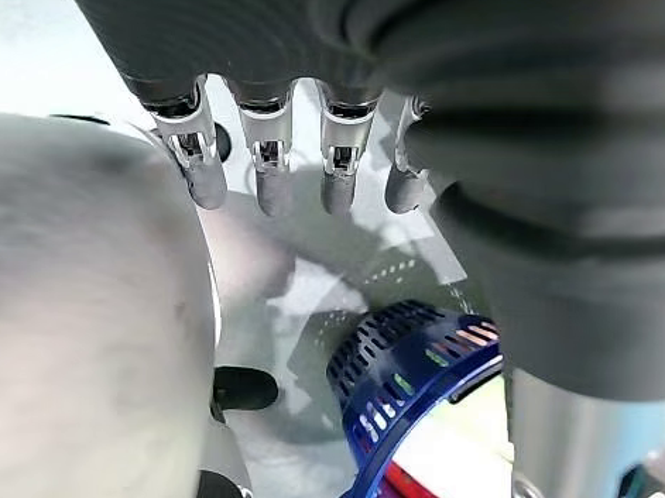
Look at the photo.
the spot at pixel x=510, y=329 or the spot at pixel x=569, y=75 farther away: The spot at pixel x=510, y=329.
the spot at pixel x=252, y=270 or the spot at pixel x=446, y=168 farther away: The spot at pixel x=252, y=270.
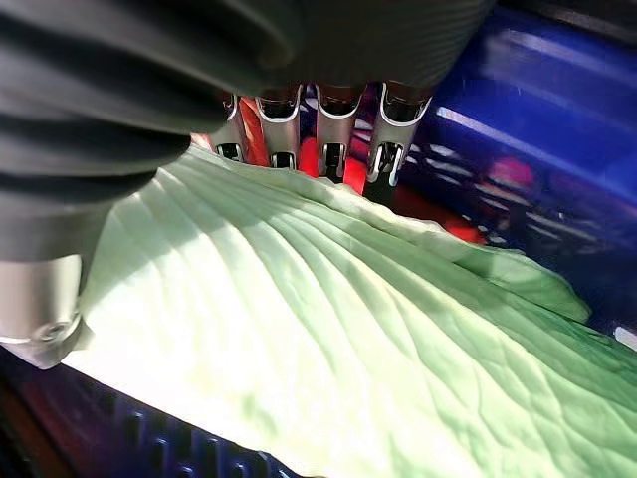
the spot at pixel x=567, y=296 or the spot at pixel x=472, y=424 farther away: The spot at pixel x=567, y=296.
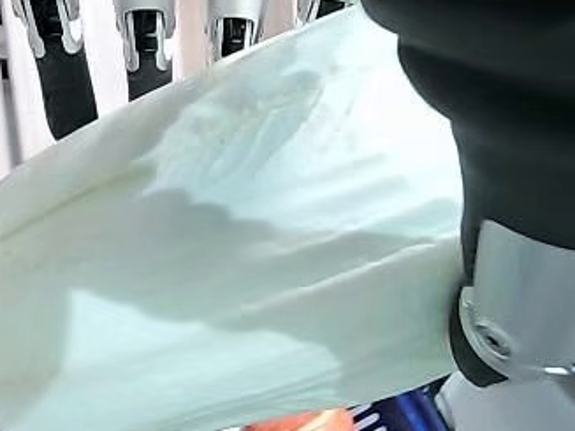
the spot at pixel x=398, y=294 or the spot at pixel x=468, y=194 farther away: The spot at pixel x=398, y=294.
